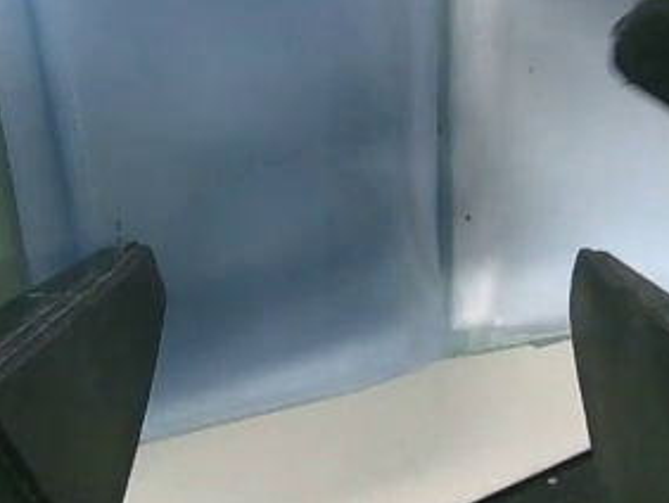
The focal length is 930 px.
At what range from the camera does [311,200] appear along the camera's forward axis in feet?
0.531

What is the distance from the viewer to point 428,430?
8.04 inches

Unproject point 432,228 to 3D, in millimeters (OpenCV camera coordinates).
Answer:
(18, -5, 173)

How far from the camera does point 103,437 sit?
0.127 meters

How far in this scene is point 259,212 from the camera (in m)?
0.159

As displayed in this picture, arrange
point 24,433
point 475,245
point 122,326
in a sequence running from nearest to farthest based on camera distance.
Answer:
point 24,433 → point 122,326 → point 475,245

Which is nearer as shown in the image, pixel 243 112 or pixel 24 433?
pixel 24 433

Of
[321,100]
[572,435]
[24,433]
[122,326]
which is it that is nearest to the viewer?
[24,433]

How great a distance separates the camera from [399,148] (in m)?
0.163

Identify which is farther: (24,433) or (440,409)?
(440,409)

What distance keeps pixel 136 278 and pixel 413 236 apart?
5.5 centimetres

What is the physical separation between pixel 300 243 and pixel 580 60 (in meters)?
0.061

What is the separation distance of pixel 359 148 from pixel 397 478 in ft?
0.270

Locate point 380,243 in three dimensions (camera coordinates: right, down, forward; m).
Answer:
(0.008, -0.002, 0.171)

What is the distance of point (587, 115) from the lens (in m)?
0.174

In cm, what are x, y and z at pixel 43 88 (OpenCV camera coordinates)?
(-4.4, -2.5, 13.9)

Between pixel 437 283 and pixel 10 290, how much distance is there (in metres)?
0.076

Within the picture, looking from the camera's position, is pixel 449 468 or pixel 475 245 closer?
pixel 475 245

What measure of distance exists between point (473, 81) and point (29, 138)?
75mm

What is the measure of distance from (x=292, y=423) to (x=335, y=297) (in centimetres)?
3.2

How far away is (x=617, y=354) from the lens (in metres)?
0.114

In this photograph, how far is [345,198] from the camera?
0.164 m

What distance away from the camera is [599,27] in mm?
166
